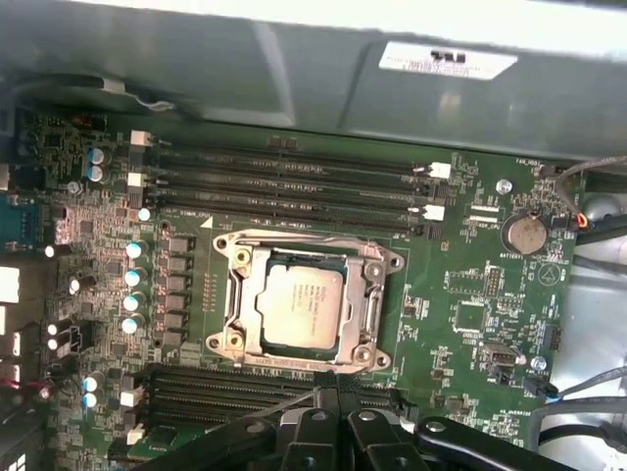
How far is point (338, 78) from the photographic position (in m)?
0.119

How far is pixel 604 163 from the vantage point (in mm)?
173

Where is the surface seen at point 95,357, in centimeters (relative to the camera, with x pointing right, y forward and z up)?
(-12.6, 22.2, -6.8)

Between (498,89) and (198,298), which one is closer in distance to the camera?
(498,89)

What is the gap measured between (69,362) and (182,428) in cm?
7.4

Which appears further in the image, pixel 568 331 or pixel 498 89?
pixel 568 331

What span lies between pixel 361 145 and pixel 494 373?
149 mm

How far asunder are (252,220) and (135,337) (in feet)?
0.314

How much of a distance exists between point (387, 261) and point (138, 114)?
0.156 m

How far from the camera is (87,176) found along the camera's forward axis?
0.211 metres

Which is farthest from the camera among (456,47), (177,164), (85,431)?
(85,431)

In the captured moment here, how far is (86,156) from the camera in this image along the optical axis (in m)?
0.210

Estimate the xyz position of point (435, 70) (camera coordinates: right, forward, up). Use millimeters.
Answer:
(32, 101, 45)

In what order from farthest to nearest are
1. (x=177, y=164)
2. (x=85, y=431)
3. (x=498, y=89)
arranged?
(x=85, y=431), (x=177, y=164), (x=498, y=89)

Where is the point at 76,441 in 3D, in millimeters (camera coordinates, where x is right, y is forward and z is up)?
(-141, 228, -119)

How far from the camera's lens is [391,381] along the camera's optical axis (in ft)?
0.729

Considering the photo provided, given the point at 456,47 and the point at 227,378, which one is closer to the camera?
the point at 456,47

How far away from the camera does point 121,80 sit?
0.524 ft

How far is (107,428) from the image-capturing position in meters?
0.227

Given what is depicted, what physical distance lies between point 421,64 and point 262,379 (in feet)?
0.600

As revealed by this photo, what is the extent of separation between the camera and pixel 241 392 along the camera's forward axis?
0.220m

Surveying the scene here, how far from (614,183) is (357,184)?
15.4 cm

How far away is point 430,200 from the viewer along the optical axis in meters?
0.202
